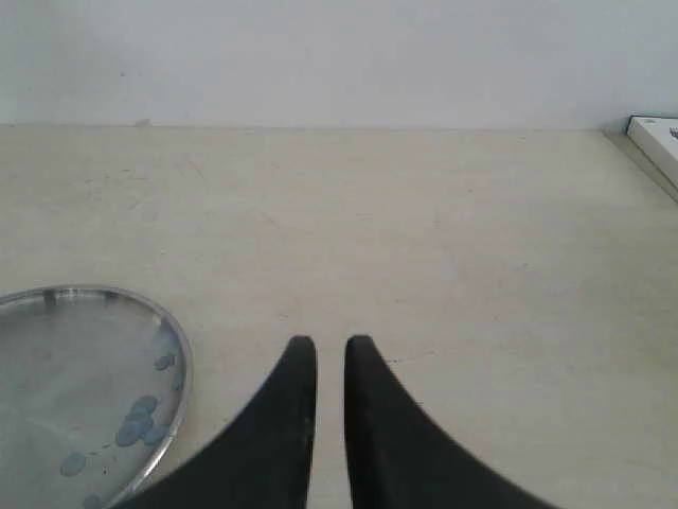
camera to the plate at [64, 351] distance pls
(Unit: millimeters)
351 mm

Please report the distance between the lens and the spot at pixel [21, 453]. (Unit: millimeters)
291 mm

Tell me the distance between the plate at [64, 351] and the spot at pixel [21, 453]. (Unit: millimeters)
74 mm

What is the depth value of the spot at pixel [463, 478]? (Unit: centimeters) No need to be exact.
7 cm

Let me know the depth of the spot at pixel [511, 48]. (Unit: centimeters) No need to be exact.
64 cm

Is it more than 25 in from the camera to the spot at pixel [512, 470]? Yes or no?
no

